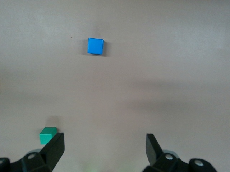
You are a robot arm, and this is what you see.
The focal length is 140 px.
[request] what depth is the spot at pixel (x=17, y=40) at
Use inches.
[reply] 19 inches.
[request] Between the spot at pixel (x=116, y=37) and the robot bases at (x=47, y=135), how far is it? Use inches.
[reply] It comes to 18 inches.
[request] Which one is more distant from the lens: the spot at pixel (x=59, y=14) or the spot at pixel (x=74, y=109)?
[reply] The spot at pixel (x=74, y=109) lies farther out.
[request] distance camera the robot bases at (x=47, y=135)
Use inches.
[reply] It's about 21 inches away.
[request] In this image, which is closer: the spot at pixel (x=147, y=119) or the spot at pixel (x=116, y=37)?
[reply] Looks like the spot at pixel (x=116, y=37).
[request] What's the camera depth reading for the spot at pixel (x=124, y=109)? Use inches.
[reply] Depth: 23 inches.
